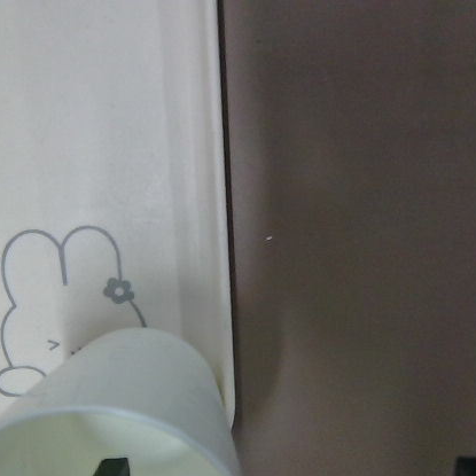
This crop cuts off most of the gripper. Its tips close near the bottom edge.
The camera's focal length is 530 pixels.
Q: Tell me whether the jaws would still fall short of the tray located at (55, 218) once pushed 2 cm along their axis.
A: Yes.
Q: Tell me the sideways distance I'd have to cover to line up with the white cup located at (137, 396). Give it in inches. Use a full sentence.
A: To line the gripper up with the white cup located at (137, 396), it needs to move 1.6 in to the left.
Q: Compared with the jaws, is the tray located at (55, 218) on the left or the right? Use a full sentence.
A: The tray located at (55, 218) lies to the gripper's left.
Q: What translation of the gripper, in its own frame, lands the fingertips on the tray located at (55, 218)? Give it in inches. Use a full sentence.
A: The fingertips will meet the tray located at (55, 218) after a gripper-frame move of 3.3 in to the left, 2.9 in up and 1.3 in forward.
